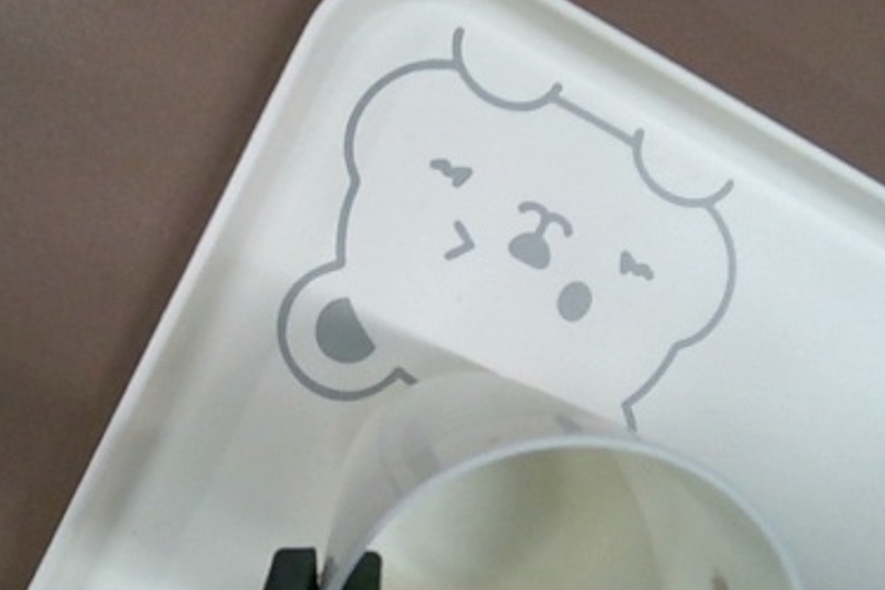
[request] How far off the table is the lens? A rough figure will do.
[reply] 21 cm
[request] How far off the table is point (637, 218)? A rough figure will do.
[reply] 0 cm
